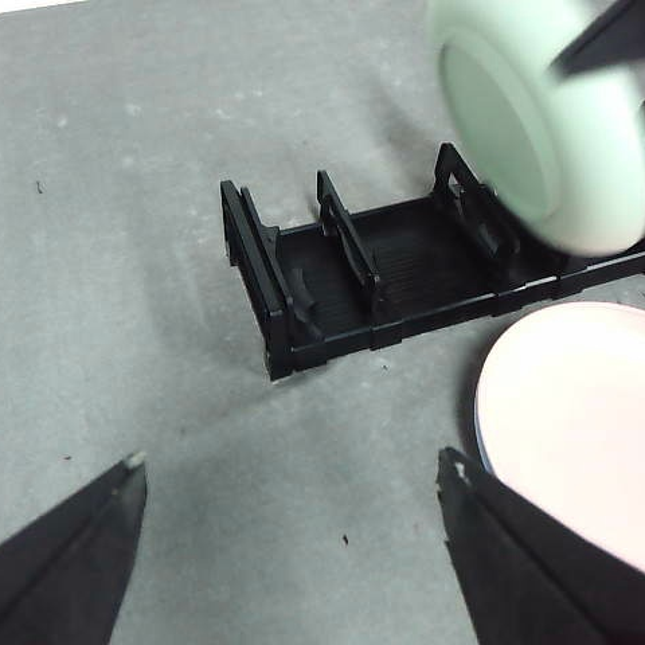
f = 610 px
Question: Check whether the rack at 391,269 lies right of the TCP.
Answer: yep

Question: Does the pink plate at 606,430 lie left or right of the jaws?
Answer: right

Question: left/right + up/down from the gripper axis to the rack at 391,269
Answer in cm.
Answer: 7.4 right and 5.3 down

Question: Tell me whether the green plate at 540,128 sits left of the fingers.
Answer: nope

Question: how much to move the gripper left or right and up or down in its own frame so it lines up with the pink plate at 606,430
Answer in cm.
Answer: 20.4 right and 13.6 down

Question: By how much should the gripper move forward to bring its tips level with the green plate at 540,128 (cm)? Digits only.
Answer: 18.3

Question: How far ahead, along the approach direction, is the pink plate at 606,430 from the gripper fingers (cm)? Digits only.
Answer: 24.8

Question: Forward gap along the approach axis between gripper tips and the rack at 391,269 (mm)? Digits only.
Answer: 345

